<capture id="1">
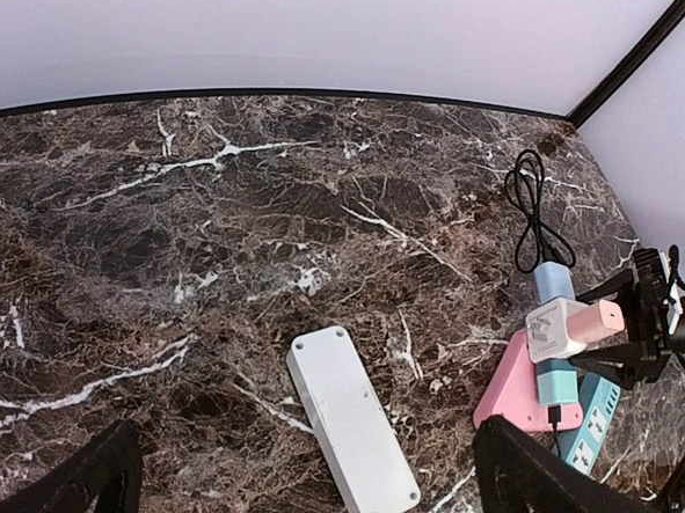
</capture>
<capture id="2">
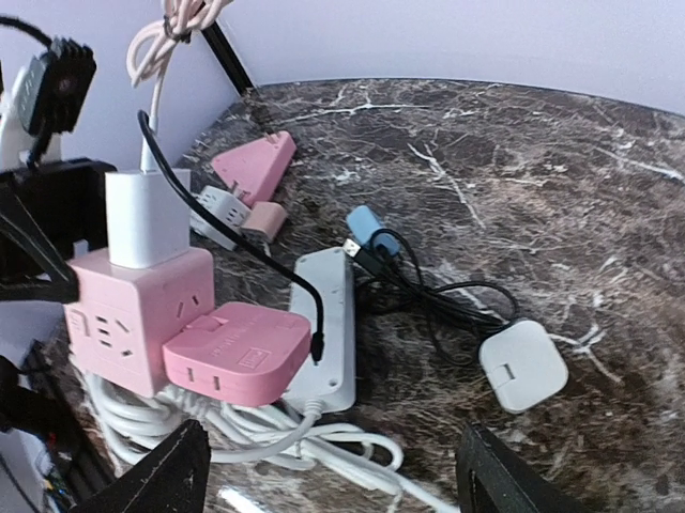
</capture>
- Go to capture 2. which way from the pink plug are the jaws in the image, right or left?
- Right
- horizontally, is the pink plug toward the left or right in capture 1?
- Right
